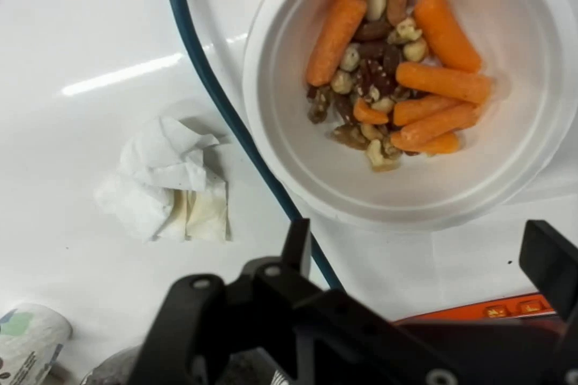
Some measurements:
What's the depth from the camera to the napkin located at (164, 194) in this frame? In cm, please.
Roughly 28 cm from the viewpoint.

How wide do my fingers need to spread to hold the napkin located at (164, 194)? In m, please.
It's about 0.09 m across.

